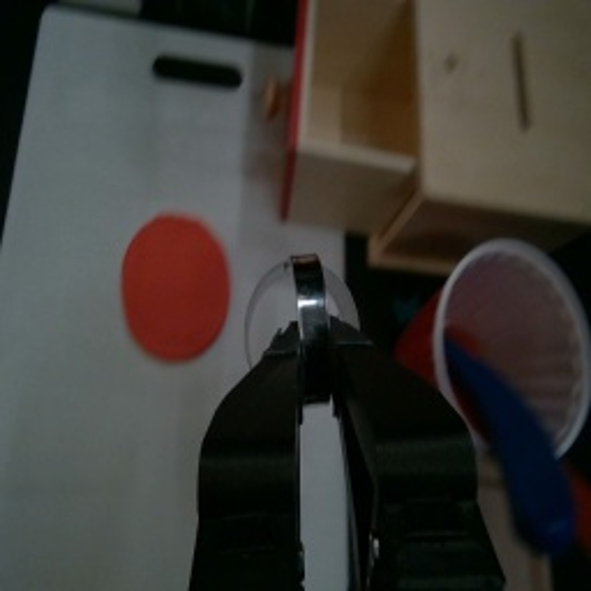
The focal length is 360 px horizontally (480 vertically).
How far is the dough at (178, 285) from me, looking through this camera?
Roughly 12.1 inches
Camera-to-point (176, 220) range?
Roughly 12.5 inches
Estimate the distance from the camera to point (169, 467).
Roughly 11.3 inches
